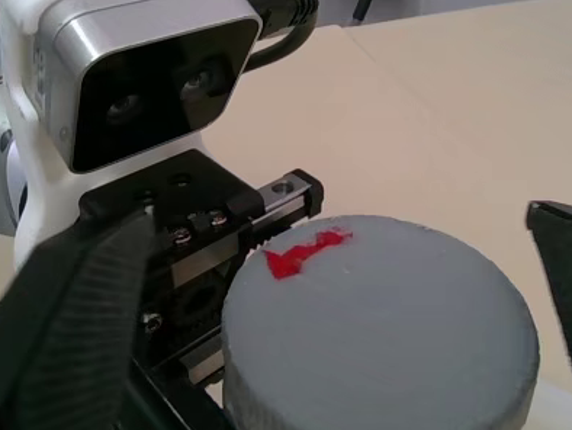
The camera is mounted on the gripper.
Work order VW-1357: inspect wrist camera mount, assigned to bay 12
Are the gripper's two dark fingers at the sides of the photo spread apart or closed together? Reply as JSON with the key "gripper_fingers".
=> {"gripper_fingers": "spread apart"}
distance camera the point located at [378, 333]
Give it in centimetres.
=> It's roughly 8.2 centimeters from the lens.
At what distance from the camera does point [452, 247] appear in centimetres?
=> That's 9.6 centimeters.
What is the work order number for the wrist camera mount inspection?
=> VW-1357
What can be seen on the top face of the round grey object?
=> There is a red mark on the top face of the round grey object.
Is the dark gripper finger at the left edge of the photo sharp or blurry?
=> Blurry
